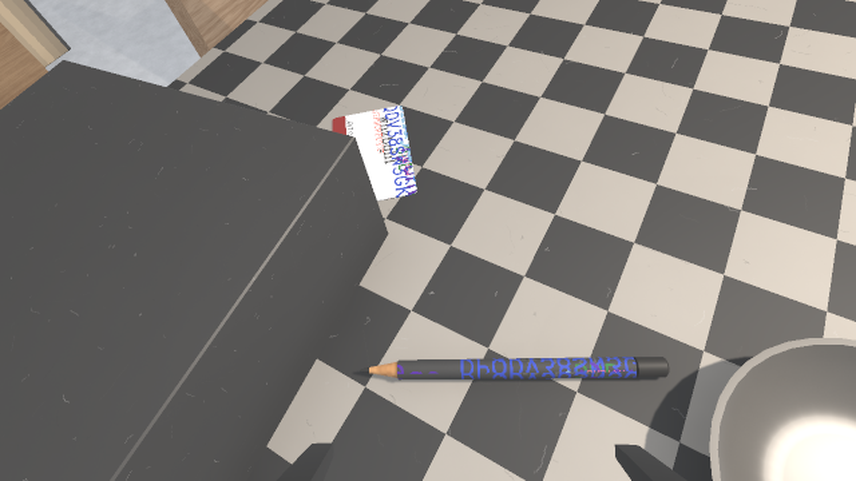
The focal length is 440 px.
Prompt: Robot self-check: advance 80 millimetres in gripper direction; still short of the card?
Response: Yes.

Prompt: Report fingertip-to-pen range. Answer in a sentence.
Response: The gap from the gripper tips to the pen is around 95 millimetres.

Prompt: What move do the gripper fingers need, in their own frame, to reach the box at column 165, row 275? Answer in a sentence.
Response: Reaching the box means the fingers travel 117 millimetres left, 45 millimetres up and 48 millimetres forward.

Prompt: Is it a move to the right to line the TCP up with the card?
Response: No.

Prompt: Find the left/right offset of the point at column 359, row 370 relative to the tips of the gripper. Answer in a sentence.
Response: Compared with the fingertips, the point at column 359, row 370 sits off to the side by 51 millimetres left.

